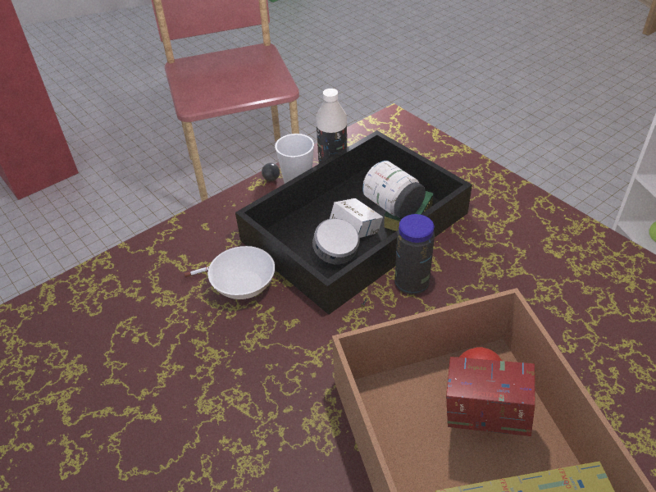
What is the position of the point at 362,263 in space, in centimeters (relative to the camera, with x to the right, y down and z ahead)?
(5.9, 3.1, 111.5)

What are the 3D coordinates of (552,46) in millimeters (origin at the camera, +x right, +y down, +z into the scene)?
(1177, -1048, 3375)

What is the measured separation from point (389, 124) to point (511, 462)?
869mm

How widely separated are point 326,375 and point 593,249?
0.572 m

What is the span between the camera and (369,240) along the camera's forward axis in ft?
4.105

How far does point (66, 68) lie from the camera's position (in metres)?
3.397

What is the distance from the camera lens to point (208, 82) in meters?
2.350

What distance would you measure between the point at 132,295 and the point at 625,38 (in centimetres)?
317.7

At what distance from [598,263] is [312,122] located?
6.391ft

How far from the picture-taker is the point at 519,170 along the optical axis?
2652mm

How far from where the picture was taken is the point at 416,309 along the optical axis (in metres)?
1.128

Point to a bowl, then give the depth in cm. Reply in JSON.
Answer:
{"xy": [241, 272], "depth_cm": 120.1}

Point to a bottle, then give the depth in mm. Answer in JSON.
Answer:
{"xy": [330, 126], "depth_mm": 1317}

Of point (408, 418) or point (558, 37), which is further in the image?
point (558, 37)

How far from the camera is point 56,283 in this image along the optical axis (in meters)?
1.205

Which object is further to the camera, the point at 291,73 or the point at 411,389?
the point at 291,73

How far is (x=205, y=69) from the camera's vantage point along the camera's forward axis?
2419mm

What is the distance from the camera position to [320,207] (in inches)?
52.25

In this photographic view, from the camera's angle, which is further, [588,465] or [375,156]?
[375,156]
